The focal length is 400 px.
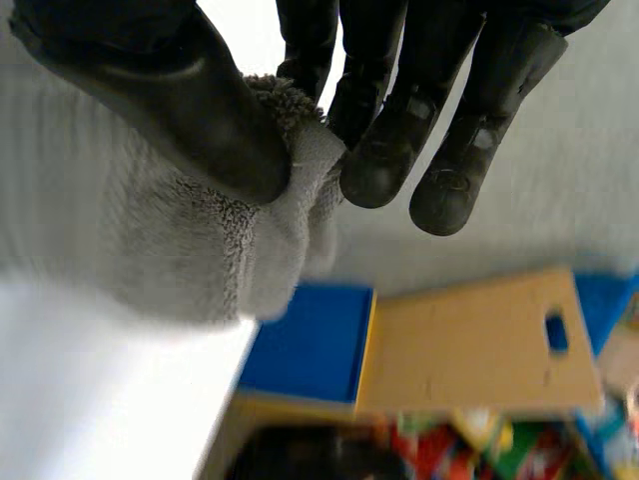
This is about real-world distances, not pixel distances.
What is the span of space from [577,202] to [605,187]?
0.045 m

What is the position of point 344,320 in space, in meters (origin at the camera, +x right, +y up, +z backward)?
(0.056, -0.162, -0.764)

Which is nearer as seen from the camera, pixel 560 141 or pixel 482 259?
pixel 560 141

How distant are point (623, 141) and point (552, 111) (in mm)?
111

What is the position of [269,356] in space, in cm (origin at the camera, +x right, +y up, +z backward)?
(-8.7, -22.3, -73.3)

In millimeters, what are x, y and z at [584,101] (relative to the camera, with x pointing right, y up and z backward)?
(391, 197, -567)

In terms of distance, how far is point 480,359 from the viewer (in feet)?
2.047

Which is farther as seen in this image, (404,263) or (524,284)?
(404,263)

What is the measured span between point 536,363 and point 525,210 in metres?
0.270

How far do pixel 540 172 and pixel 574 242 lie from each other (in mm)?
161

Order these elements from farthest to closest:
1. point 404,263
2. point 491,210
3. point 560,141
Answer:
point 404,263
point 491,210
point 560,141

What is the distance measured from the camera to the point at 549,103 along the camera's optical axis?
0.581 metres

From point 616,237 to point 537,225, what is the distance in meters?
0.125

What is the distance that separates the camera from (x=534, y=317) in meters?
0.629

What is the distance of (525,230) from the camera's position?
725 millimetres

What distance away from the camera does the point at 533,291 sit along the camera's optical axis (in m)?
0.662

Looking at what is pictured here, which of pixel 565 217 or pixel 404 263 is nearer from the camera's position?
pixel 565 217

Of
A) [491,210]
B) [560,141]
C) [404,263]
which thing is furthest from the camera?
[404,263]

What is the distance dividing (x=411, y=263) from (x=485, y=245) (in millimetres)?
159

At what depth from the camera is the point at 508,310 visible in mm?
661

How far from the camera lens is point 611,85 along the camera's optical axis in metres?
0.545

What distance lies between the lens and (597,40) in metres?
0.514

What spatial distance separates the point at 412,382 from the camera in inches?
25.70
